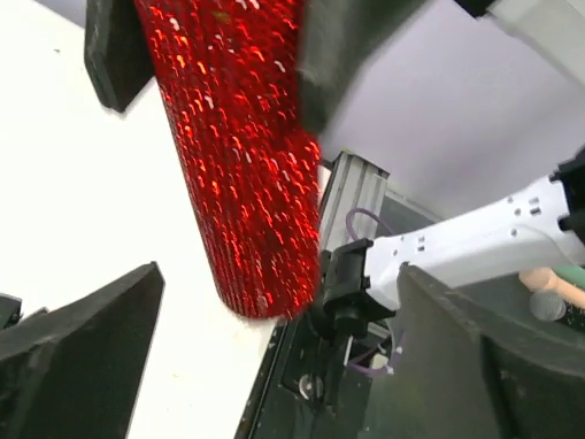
Prompt: What's the straight distance from point x=269, y=55 over to point x=468, y=217?
(A) 9.4in
(B) 20.2in
(C) 13.8in
Response: (C) 13.8in

Prompt: Work out how far point x=269, y=55 is from the camera's viewpoint.
(A) 2.5in
(B) 6.8in
(C) 3.4in
(D) 4.8in
Response: (C) 3.4in

Prompt: What's the spatial distance between point x=187, y=62 and point x=392, y=195?
(A) 44.5in
(B) 71.9in
(C) 17.1in
(D) 27.6in
Response: (D) 27.6in

Prompt: Camera distance of point x=329, y=15?
(A) 0.7in
(B) 1.4in
(C) 3.1in
Response: (C) 3.1in

Prompt: Q: distance between point x=439, y=301 and point x=494, y=300?
(A) 11.6in
(B) 27.2in
(C) 17.8in
Response: (B) 27.2in

Prompt: What's the camera depth reading for point x=439, y=301?
(A) 7.2in
(B) 4.3in
(C) 12.1in
Response: (B) 4.3in

